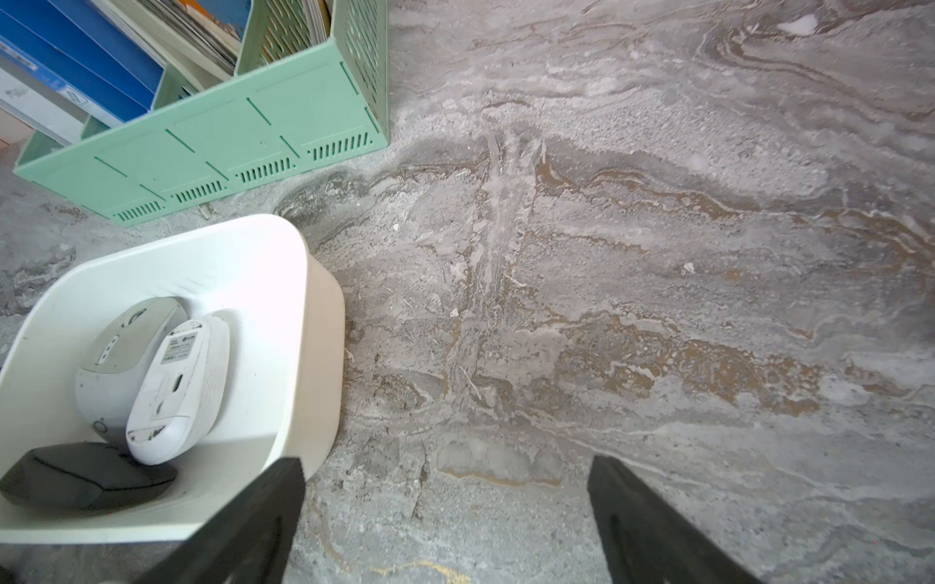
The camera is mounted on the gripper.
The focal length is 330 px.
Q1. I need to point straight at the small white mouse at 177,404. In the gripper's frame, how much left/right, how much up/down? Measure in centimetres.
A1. 18.2 left, 7.4 down

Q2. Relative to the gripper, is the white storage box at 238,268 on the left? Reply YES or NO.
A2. YES

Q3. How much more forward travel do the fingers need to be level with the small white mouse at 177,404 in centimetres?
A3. 9.8

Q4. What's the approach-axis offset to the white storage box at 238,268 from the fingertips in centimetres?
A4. 17.7

